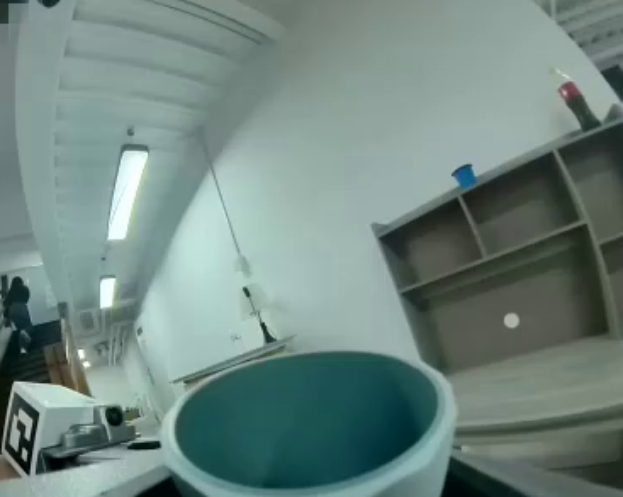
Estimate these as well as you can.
Distance of the spot at pixel [262, 385] from the lens in metres? Number only. -> 0.091
Taking the spot at pixel [170, 485] as the closer one, how much farther is the spot at pixel [486, 112] in metres? Number only. -> 0.744
Need the farther of the spot at pixel [347, 462] and the spot at pixel [187, 190] from the camera. -> spot at pixel [187, 190]
From where this photo was taken, how far away is the spot at pixel [372, 282] in metres? Number only. -> 1.103
From the camera, how far is the spot at pixel [258, 440] in metres? Number only. -> 0.084
The spot at pixel [187, 190] to the spot at pixel [170, 485], how far in metres? Number only. -> 2.579
How far apart, point to point, are the spot at pixel [347, 462] and the spot at pixel [486, 112] in metres? Number only. -> 1.102
